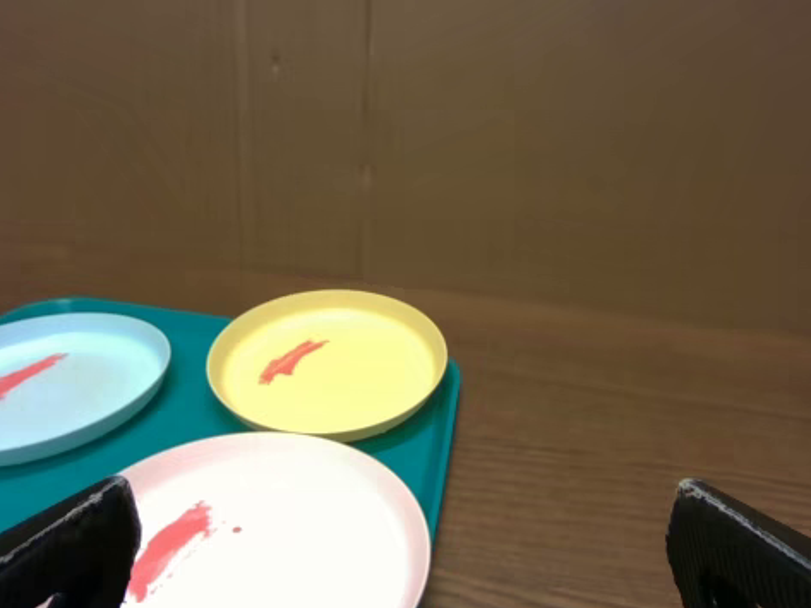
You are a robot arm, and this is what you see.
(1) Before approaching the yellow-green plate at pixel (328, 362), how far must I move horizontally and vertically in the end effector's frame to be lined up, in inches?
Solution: 2.4 inches to the left / 6.3 inches down
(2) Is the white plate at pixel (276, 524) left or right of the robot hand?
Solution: Left
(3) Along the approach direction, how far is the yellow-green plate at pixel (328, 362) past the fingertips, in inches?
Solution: Approx. 12.7 inches
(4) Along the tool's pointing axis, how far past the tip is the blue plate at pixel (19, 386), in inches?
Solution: Approx. 11.1 inches
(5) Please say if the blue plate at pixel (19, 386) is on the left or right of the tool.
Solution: Left
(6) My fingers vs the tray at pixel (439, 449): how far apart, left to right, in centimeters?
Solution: 2.5 centimeters to the right
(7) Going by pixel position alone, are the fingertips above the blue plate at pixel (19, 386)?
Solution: No
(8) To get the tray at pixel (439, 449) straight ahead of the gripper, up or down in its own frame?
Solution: Down
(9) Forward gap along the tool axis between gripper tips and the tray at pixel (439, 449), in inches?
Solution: Approx. 9.0 inches
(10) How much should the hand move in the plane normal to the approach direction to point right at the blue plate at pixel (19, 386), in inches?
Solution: 11.4 inches to the left / 6.2 inches down
